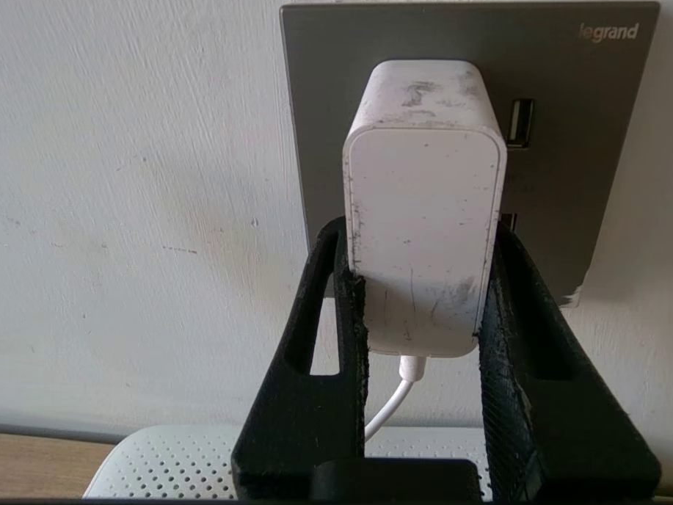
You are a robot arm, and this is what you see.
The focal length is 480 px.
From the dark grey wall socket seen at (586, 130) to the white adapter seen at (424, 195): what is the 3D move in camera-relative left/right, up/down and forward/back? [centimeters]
4.7 left, 2.2 down, 3.2 back
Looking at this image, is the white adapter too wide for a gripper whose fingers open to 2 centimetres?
yes
